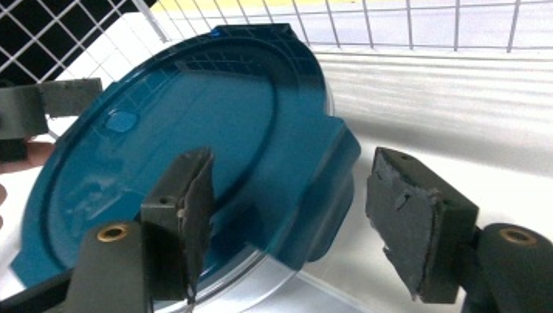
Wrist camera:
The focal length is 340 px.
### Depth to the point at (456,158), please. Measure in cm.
16.5 cm

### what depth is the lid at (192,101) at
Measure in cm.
17.0 cm

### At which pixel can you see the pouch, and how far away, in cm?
not in frame

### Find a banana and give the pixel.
no banana in this image

